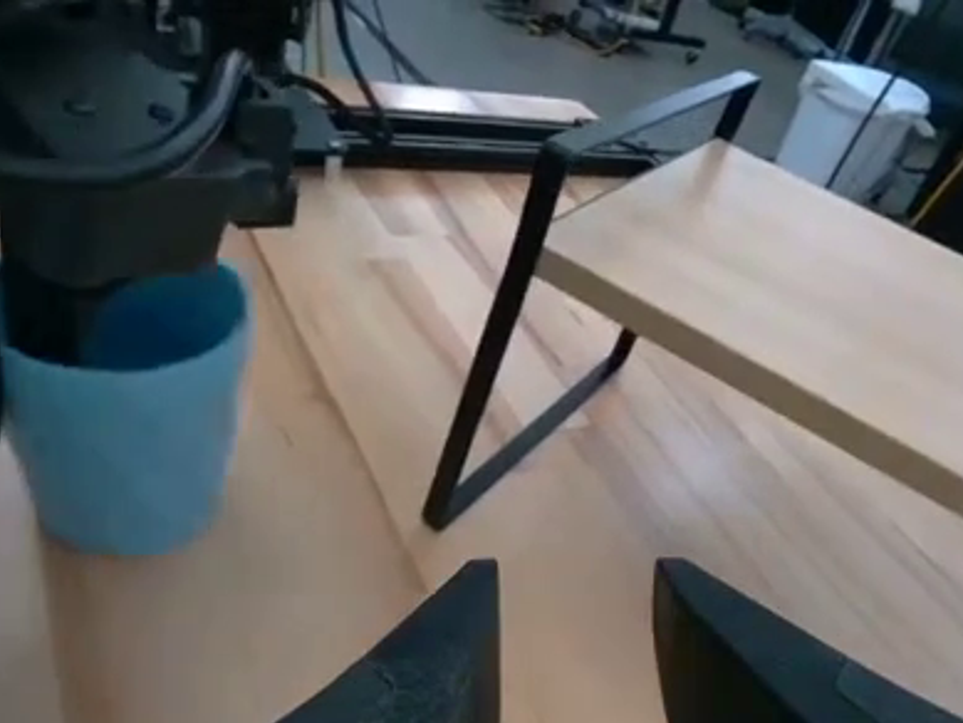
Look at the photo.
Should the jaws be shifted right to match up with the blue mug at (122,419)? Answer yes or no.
no
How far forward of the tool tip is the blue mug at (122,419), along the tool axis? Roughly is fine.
6 inches
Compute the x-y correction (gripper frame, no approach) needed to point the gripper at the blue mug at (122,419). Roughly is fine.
left: 5 inches / down: 1 inch
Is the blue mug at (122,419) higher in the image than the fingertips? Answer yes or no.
yes
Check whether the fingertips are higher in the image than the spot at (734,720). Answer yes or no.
yes
